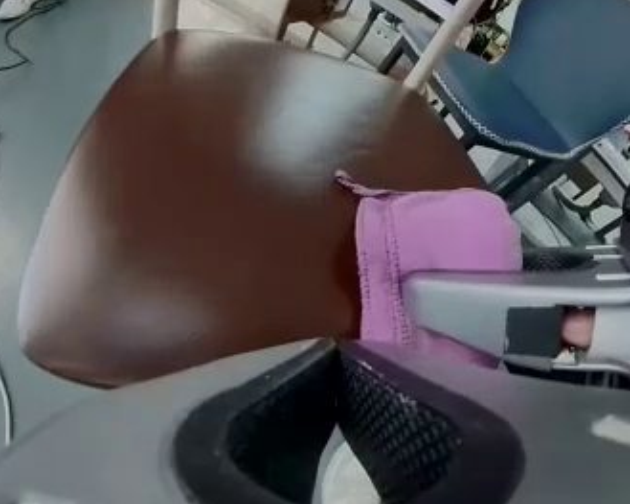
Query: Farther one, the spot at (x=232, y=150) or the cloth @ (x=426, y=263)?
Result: The spot at (x=232, y=150).
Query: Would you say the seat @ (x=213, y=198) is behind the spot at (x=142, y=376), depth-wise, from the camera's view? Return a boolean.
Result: True
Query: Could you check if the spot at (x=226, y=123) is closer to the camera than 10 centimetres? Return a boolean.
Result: False
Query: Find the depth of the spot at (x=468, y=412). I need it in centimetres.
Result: 6.2 centimetres.
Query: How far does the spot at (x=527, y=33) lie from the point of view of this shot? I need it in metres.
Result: 0.515 metres.
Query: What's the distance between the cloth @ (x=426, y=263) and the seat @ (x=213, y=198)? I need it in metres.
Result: 0.128 metres.
